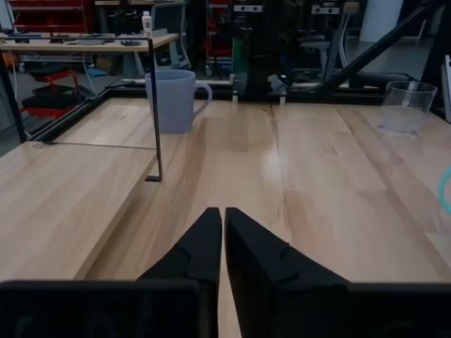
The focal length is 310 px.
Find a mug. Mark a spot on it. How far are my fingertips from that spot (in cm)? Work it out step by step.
Where the fingertips would meet: pixel (227, 225), depth: about 11.0 cm
Mug: pixel (183, 115), depth: about 53.8 cm
Forward = object depth - fingertip depth = 53.8 - 11.0 = 42.8 cm
Right of the fingertips: about -3.8 cm
Down from the fingertips: about -11.8 cm
Distance = sqrt(forward^2 + right^2 + down^2) = sqrt(42.8^2 + (-3.8)^2 + (-11.8)^2) = 44.6 cm
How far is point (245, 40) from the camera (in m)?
0.63
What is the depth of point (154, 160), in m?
0.38
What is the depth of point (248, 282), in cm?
7.7
